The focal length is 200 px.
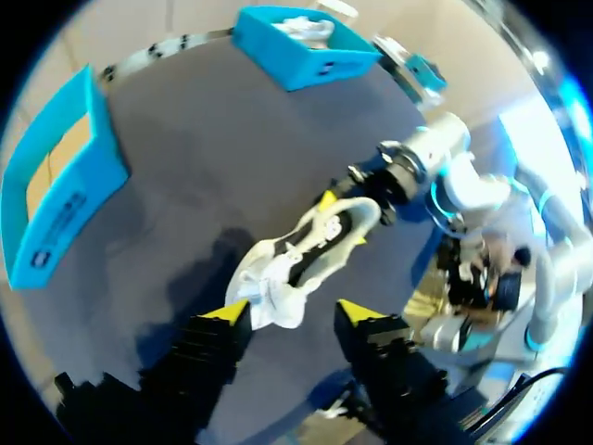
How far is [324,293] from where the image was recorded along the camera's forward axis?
36.8cm

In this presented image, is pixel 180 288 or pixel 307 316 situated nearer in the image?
pixel 180 288

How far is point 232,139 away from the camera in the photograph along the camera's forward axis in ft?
1.12

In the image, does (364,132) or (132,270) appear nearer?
(132,270)

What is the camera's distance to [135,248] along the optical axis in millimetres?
253

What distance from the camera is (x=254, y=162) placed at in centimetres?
35.4

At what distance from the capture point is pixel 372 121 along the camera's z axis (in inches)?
20.01

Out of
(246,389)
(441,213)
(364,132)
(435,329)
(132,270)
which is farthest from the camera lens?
(435,329)

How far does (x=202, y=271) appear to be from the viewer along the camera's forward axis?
295 millimetres

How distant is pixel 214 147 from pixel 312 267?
0.28m

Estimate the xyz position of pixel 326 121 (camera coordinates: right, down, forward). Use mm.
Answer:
(79, -263, 436)

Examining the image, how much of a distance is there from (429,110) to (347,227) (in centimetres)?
219.2

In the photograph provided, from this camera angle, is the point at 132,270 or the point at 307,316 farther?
the point at 307,316

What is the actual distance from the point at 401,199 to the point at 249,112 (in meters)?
0.35

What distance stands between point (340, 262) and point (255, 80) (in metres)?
0.46

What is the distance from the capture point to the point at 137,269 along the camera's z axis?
249mm

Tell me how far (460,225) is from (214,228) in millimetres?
2224

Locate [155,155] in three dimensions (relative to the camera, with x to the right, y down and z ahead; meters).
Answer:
(-0.263, -0.135, 0.282)

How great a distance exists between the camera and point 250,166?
0.35 meters

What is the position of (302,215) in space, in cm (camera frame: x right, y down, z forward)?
(1.4, -2.2, 37.4)

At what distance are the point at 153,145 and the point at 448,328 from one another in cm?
230.2

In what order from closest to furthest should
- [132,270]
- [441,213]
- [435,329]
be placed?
[132,270] < [441,213] < [435,329]

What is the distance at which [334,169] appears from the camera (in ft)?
1.37
